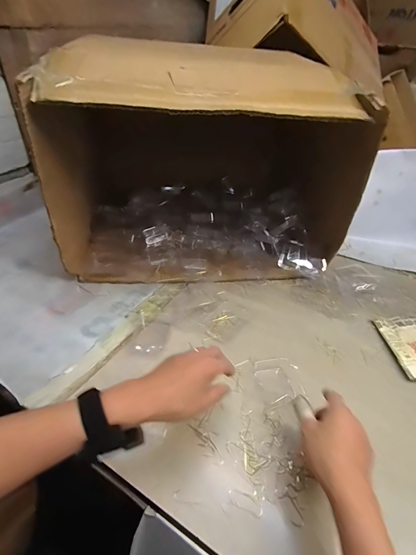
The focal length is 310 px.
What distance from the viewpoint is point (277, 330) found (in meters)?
0.576

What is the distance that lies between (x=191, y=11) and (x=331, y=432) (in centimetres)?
126.2

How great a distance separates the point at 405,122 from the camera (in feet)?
4.196

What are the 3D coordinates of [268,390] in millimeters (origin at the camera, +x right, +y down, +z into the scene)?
(95, 176, 484)

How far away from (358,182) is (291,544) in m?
0.573

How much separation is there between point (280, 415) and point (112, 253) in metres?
0.484

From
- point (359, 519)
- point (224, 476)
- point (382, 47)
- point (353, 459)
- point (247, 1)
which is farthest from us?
point (382, 47)

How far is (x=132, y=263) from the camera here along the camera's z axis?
0.678 metres

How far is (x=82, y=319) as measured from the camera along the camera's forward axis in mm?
577

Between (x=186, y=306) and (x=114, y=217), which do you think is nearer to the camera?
(x=186, y=306)

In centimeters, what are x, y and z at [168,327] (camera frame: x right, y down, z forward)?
(-7.2, 9.3, 57.4)

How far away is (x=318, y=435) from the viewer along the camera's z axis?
34.6cm

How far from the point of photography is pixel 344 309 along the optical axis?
0.633 meters

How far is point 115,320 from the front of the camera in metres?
0.585

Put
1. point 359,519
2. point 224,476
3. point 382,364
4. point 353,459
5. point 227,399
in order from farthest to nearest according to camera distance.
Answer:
point 382,364 > point 227,399 > point 224,476 > point 353,459 > point 359,519

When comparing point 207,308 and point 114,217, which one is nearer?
point 207,308

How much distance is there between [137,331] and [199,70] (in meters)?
0.479

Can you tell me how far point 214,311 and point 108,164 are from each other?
1.625ft

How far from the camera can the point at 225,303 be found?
0.619 metres

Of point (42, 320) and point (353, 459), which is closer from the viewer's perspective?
point (353, 459)

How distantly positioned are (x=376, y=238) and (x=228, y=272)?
1.415 feet

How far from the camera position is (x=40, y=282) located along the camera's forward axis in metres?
0.651

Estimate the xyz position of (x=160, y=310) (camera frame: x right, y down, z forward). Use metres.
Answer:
(-0.094, 0.066, 0.615)
